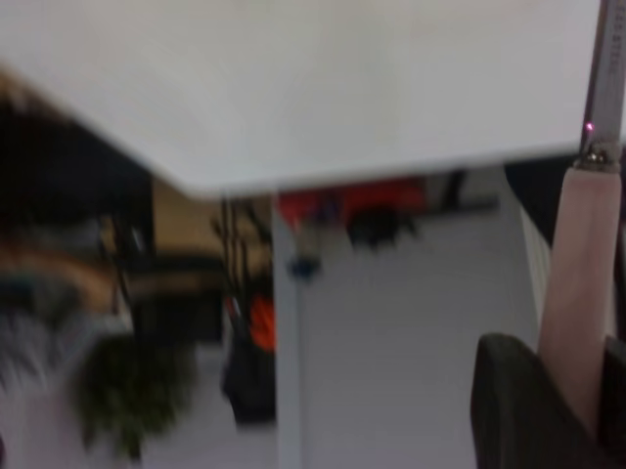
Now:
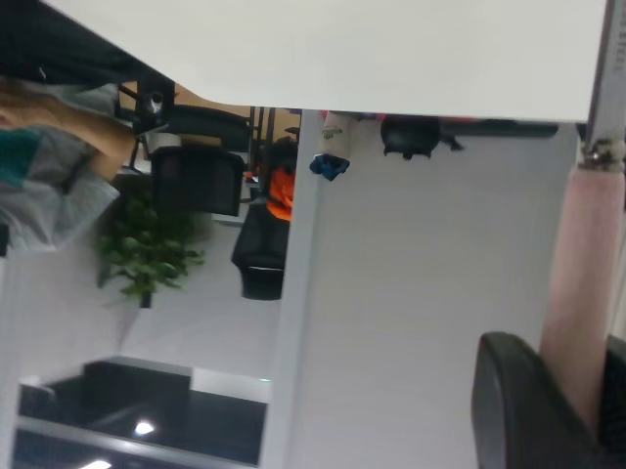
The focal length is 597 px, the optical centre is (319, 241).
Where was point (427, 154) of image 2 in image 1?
[391, 239]
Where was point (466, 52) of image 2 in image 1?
[389, 96]
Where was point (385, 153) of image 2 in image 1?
[353, 248]
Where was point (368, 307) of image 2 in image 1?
[360, 398]
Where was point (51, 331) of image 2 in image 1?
out of view
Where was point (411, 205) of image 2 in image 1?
[385, 293]
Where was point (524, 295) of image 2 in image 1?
hidden
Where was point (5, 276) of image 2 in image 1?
out of view
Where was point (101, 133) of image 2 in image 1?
[85, 267]
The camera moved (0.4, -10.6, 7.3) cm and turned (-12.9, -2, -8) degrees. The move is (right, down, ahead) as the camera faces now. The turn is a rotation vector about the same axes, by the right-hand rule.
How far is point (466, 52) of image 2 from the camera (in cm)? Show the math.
In image 1: (389, 96)
Lens distortion: small
With the camera's turn undone = (389, 96) rotated by (12.9, 2, 8) degrees = (448, -44)
Parallax in y = -44 − 52 = -96 px
Pixels from centre = -44 − 241 = -285 px
Depth = (focal length × move down − pixels from centre × move ahead) / parallax = (597 × (-10.6) − (-285) × 7.3) / (-96) = (-6328.2 − (-2080.5)) / (-96) = -4247.7 / (-96) = 44.2 cm
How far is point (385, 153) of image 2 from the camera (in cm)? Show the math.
In image 1: (353, 248)
Lens distortion: small
With the camera's turn undone = (353, 248) rotated by (12.9, 2, 8) degrees = (383, 118)
Parallax in y = 118 − 153 = -35 px
Pixels from centre = 118 − 241 = -123 px
Depth = (focal length × move down − pixels from centre × move ahead) / parallax = (597 × (-10.6) − (-123) × 7.3) / (-35) = (-6328.2 − (-897.9)) / (-35) = -5430.3 / (-35) = 155.2 cm
